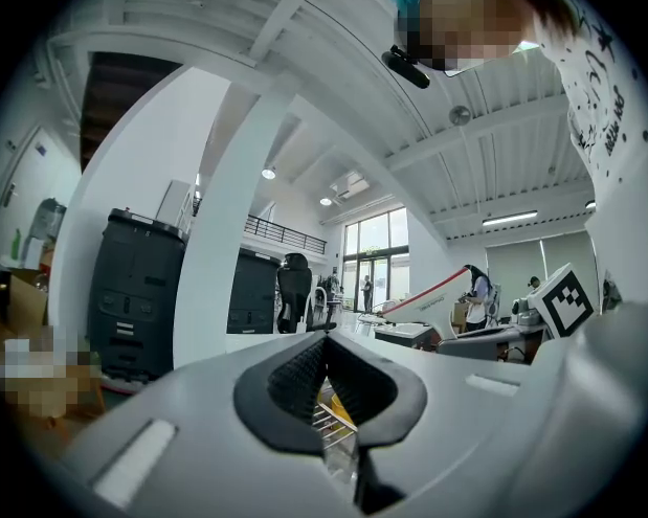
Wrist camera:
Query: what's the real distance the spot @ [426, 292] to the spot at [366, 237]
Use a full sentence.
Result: In the real scene, the spot @ [426, 292] and the spot at [366, 237] are separated by 6.68 metres, point to point.
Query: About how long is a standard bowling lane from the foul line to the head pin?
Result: It is about 18.3 metres, or 60 feet, from the foul line to the head pin.
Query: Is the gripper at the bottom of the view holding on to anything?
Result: Nothing that can be clearly seen
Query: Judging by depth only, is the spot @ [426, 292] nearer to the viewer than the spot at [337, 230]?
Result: yes
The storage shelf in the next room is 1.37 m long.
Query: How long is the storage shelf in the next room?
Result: 1.37 m
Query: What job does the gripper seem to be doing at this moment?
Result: Unclear, perhaps being set up
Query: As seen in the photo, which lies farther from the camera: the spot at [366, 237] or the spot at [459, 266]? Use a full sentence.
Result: Given the spot at [366, 237] and the spot at [459, 266], the farther one from the lens is the spot at [366, 237].
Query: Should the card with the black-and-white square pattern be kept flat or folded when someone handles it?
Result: Flat
